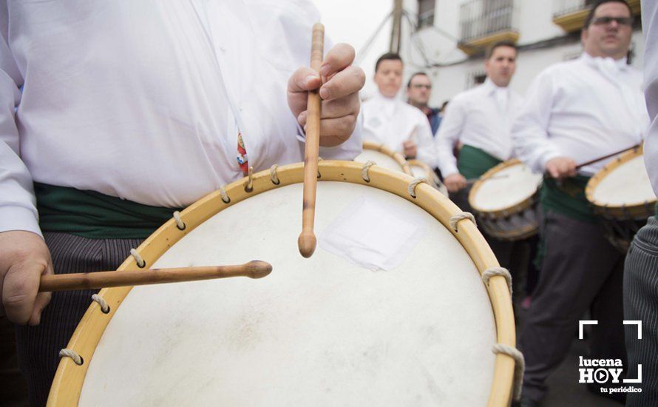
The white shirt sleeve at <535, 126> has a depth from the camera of 202.5 cm.
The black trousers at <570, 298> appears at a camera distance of 182.1 cm.
